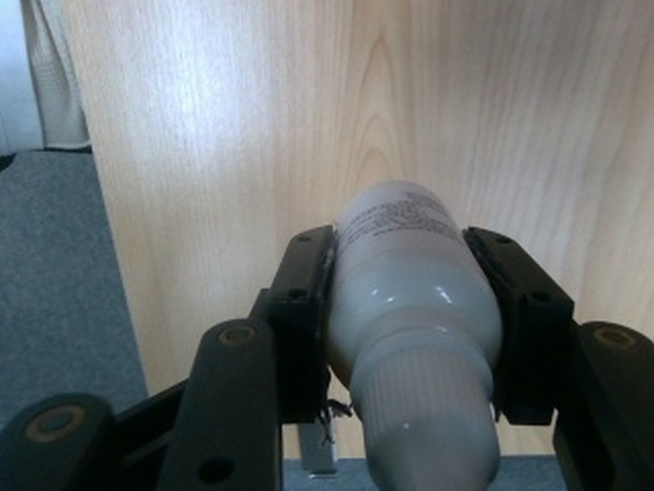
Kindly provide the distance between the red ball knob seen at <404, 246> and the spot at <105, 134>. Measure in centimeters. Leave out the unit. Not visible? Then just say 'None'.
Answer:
None
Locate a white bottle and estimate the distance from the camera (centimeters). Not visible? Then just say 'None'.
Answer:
<403, 297>, 7.4 centimeters
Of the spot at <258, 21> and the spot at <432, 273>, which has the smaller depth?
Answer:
spot at <432, 273>
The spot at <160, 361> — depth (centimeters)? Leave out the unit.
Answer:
25.3
